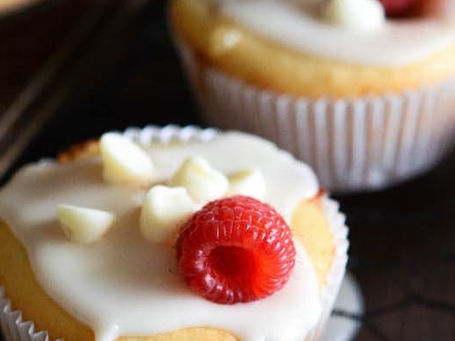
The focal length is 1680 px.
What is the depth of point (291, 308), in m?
0.295
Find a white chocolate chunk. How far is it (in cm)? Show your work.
Location: (165, 213)
Endpoints: (147, 239), (182, 186)
Apparent span = √((182 - 147)² + (239 - 186)²) = 64 px
Actual span ≈ 1.1 cm
Depth = focal length × actual span / apparent span = 1680 × 1.1 / 64 = 28.9 cm
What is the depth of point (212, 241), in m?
0.285
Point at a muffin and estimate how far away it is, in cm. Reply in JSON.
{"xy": [165, 285], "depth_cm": 29.5}
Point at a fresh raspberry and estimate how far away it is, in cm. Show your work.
Location: (235, 250)
Endpoints: (176, 254), (293, 246)
Apparent span = √((293 - 176)² + (254 - 246)²) = 117 px
Actual span ≈ 2.0 cm
Depth = focal length × actual span / apparent span = 1680 × 2.0 / 117 = 28.7 cm
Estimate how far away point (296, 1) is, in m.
0.360
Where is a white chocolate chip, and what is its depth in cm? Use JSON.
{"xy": [354, 8], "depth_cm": 35.0}
